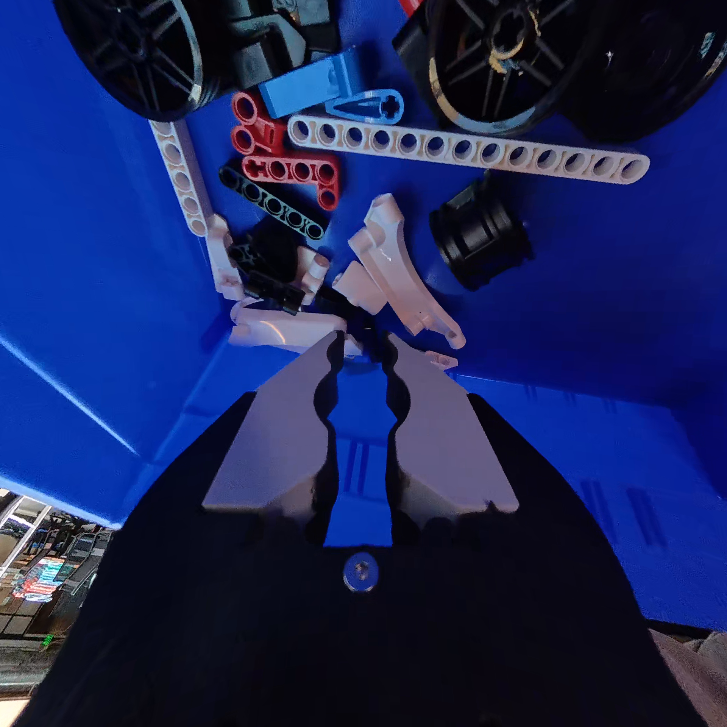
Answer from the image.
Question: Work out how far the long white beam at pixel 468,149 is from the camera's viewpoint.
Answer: Approximately 94 millimetres.

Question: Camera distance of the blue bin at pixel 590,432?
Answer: Approximately 157 millimetres.

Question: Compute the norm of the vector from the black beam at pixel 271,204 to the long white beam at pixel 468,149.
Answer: That's roughly 70 millimetres.

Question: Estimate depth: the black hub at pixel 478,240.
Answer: Close to 94 millimetres.

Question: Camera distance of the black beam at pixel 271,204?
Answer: Depth: 113 millimetres.

